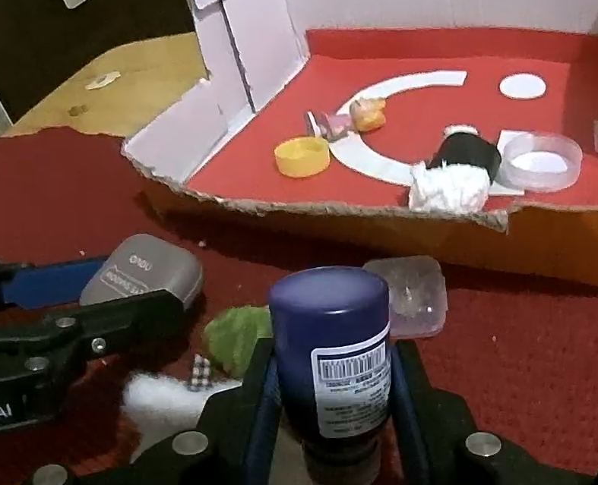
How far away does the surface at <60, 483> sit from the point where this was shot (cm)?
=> Approximately 6.6 centimetres.
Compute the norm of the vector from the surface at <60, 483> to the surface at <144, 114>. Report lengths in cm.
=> Approximately 39.2 centimetres.
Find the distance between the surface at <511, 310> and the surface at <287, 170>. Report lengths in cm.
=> Approximately 14.2 centimetres.
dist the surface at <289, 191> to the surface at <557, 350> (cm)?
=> Approximately 15.6 centimetres.
